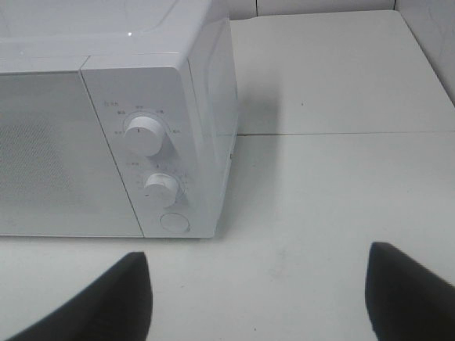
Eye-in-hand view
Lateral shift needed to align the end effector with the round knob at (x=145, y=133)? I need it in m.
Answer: 0.09 metres left.
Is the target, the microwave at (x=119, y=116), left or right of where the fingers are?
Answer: Left.
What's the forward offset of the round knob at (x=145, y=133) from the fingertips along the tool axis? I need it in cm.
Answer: Approximately 24 centimetres.
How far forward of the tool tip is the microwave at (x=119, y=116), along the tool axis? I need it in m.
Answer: Approximately 0.25 metres.
